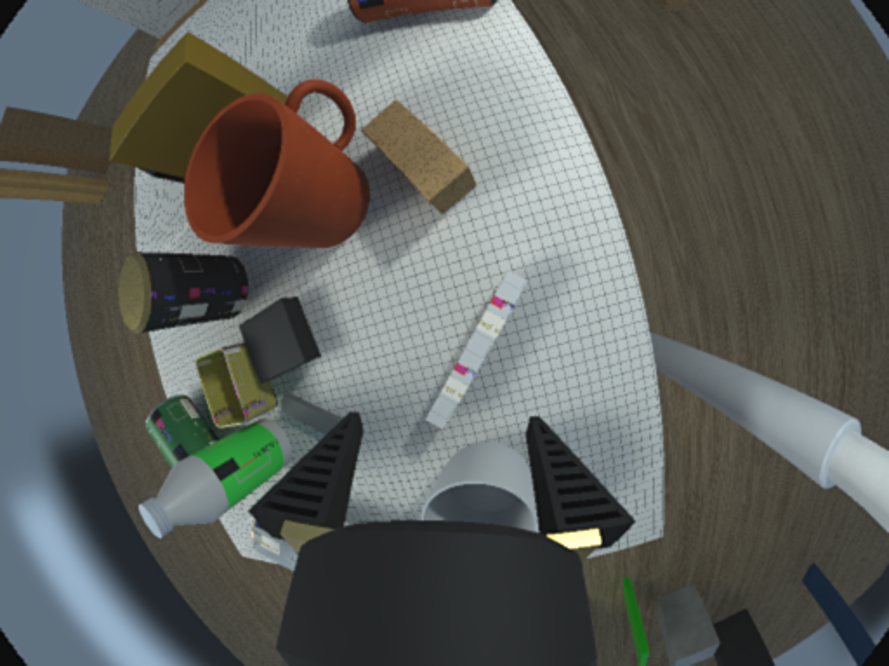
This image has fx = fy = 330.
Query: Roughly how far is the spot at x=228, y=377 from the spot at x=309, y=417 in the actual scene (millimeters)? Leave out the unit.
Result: 113
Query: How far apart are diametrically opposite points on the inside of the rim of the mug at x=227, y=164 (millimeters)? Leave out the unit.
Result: 86
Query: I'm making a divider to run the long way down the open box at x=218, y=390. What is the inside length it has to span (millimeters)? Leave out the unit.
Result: 69
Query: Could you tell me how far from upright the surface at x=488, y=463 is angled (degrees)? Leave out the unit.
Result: 2
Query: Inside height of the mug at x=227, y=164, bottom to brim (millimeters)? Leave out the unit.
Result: 114
